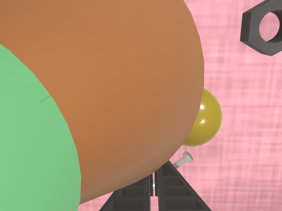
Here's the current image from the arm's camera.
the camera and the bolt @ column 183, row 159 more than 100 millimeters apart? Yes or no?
yes

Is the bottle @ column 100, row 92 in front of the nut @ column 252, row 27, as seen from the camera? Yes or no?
yes

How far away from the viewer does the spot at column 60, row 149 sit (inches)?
0.8 inches

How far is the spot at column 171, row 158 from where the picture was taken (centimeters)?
20.8 centimeters

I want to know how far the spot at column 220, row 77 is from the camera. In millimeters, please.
185 millimeters

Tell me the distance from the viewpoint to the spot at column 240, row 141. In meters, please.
0.199 meters

